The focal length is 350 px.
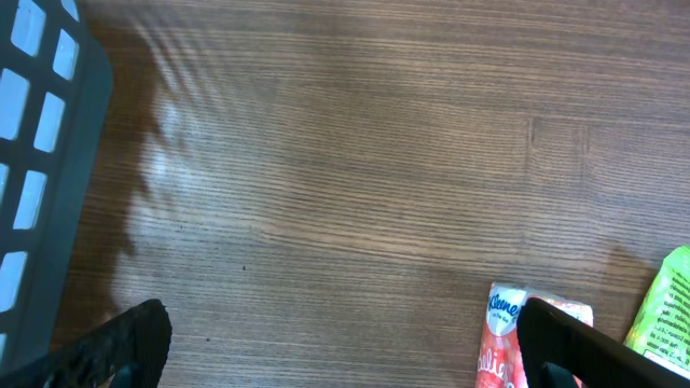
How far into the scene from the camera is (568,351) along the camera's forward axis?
0.074 meters

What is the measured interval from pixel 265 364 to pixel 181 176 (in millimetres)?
123

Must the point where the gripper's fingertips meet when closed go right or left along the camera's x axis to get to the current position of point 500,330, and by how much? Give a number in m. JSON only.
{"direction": "right", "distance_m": 0.079}

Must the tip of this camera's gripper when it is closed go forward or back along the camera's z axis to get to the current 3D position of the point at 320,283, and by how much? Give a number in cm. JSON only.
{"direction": "forward", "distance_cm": 11.1}

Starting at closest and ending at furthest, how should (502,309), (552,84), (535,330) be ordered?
1. (535,330)
2. (502,309)
3. (552,84)

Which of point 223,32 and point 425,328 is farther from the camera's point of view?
point 223,32

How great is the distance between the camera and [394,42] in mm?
229

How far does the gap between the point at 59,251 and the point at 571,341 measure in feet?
0.791

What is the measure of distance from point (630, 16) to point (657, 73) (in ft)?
0.142

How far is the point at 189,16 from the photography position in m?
0.229

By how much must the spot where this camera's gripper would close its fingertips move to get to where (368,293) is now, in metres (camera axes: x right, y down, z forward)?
(0.013, 0.024, 0.111)

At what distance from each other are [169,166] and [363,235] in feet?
0.415

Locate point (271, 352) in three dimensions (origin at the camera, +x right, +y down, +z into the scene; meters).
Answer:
(-0.044, 0.091, 0.200)

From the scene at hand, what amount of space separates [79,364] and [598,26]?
313mm

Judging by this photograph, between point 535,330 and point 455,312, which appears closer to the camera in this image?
point 535,330

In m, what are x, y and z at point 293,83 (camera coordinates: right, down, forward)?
(-0.034, -0.071, 0.224)

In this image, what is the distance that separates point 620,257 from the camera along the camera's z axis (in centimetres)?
21.2

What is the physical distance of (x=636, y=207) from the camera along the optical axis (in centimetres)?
21.7

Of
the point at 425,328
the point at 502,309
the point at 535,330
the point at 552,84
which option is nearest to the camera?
the point at 535,330

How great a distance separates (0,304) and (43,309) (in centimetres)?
3.7

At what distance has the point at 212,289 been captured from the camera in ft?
0.672

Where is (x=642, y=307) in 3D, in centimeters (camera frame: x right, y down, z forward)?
(17.1, 6.6, 20.1)

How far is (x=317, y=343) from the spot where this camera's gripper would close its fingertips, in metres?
0.119

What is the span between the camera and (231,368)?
0.652ft

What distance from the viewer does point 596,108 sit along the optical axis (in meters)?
0.225

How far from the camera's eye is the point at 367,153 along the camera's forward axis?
218 millimetres

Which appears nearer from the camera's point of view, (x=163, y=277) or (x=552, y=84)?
(x=163, y=277)
